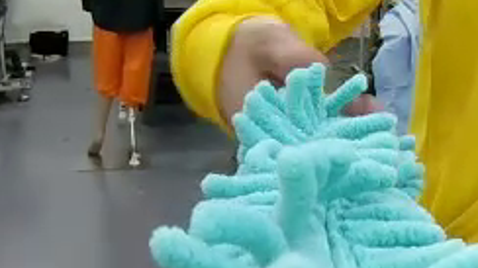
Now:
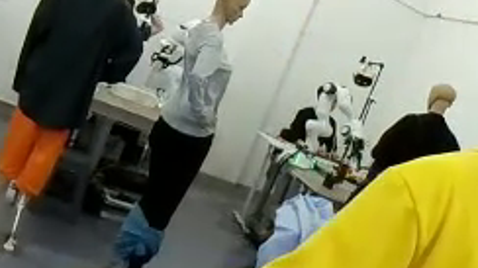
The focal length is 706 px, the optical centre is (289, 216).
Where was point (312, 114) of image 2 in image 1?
out of view
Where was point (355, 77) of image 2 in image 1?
out of view
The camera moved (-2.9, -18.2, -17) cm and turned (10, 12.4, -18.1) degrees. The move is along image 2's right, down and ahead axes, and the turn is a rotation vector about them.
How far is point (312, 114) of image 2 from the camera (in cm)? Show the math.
Same point in image 1: out of view, so can't triangulate
Depth by eye ≈ 564.8 cm
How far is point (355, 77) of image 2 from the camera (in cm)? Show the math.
Same point in image 1: out of view, so can't triangulate
Depth by eye ≈ 596.7 cm
